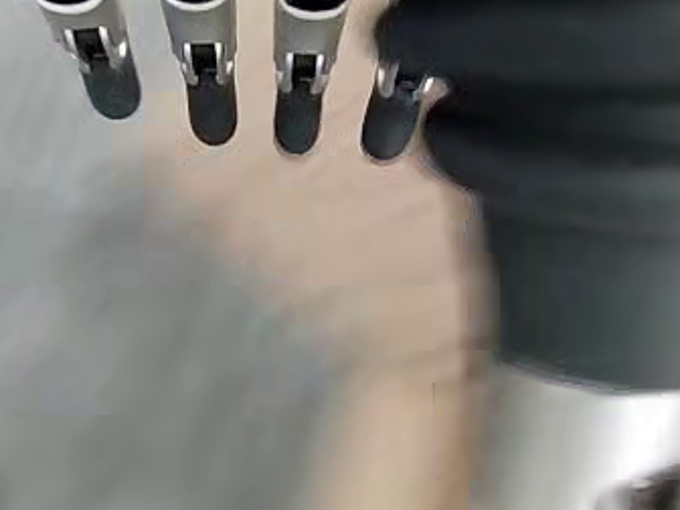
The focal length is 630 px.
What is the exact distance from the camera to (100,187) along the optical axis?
64.9cm

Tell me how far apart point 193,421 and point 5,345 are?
0.677ft

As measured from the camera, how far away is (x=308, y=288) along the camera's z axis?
0.766 metres

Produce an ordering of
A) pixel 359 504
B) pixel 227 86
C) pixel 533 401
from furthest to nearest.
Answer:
1. pixel 359 504
2. pixel 227 86
3. pixel 533 401

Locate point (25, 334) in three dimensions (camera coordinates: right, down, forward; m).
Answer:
(-0.305, 0.077, 0.578)

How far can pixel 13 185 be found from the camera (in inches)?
23.68

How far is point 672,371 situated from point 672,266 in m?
0.047

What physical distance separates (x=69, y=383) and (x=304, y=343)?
274 mm

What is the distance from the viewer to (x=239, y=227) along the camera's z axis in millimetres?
731

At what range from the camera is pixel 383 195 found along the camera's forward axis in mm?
565

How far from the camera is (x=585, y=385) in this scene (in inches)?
4.66

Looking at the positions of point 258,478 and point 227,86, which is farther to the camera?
point 258,478

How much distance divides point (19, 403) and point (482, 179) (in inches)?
23.57

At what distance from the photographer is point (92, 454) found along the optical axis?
1.934ft

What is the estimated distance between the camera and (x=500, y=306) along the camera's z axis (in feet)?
0.367

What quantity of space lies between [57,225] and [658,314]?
632 millimetres

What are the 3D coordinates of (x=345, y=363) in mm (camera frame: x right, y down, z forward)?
(5, 132, 774)

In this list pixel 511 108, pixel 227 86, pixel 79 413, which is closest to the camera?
pixel 511 108

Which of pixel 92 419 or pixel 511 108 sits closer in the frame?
pixel 511 108

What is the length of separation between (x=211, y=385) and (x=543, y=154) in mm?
640

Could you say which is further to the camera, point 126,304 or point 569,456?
point 126,304

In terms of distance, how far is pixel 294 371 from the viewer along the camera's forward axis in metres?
0.733

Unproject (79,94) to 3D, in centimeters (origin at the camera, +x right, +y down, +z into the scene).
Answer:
(-27.8, -17.3, 65.8)
